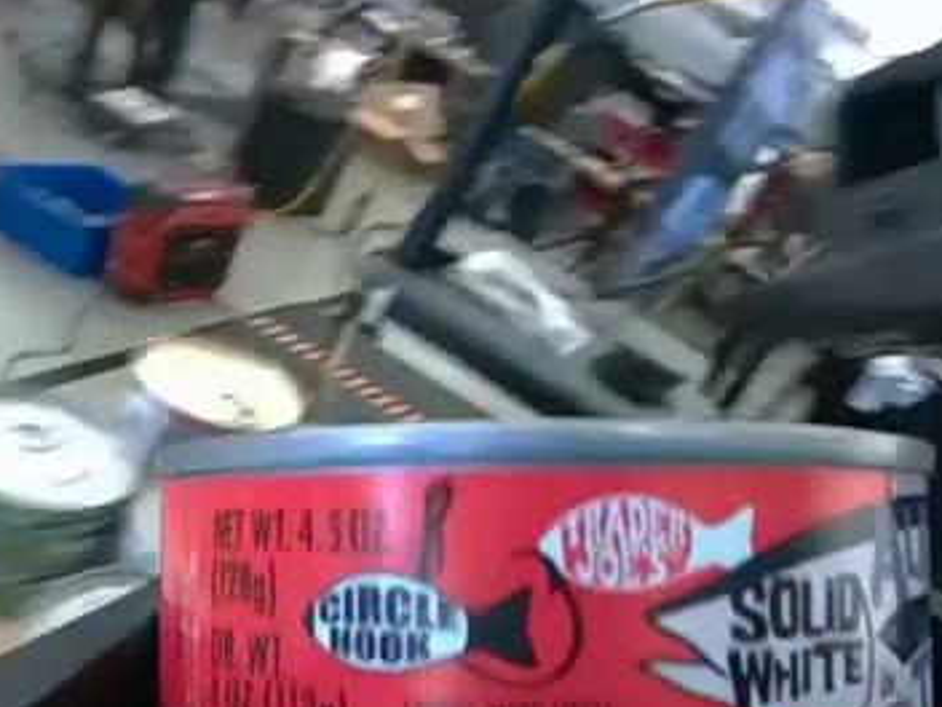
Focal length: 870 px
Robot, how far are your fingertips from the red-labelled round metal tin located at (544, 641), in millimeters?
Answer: 42 mm.
